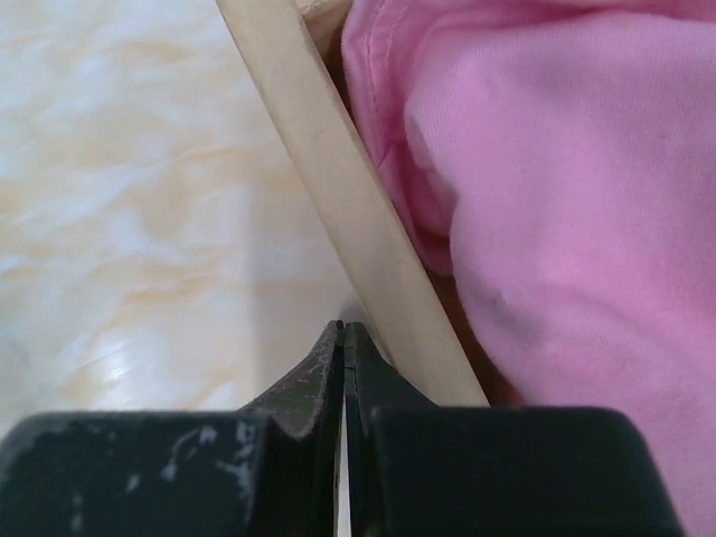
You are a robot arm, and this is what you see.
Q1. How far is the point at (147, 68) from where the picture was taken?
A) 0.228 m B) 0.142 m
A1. B)

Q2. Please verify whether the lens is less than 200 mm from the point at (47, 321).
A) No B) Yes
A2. B)

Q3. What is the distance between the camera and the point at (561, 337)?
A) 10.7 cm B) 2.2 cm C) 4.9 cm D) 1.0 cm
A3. A)

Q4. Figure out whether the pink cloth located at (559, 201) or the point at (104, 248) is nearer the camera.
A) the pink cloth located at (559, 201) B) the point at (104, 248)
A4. A)

